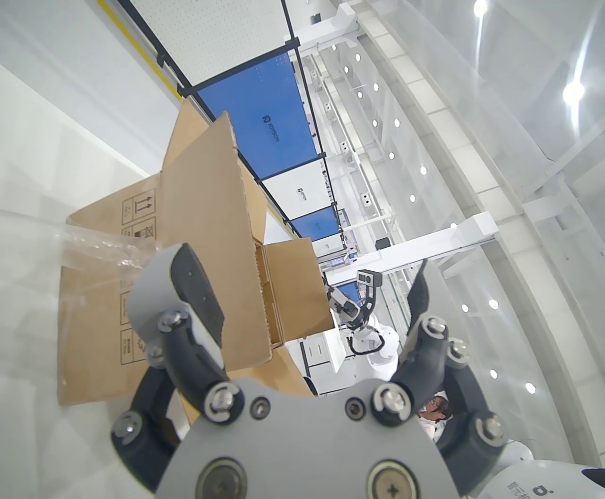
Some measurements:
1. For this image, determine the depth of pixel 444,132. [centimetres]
474.6 centimetres.
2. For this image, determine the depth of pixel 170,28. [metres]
1.542 metres.
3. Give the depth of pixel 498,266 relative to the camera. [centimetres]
433.8 centimetres.
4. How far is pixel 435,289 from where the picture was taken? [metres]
0.100 metres.
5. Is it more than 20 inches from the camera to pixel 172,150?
No.
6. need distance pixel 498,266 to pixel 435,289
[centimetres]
563.3 centimetres.
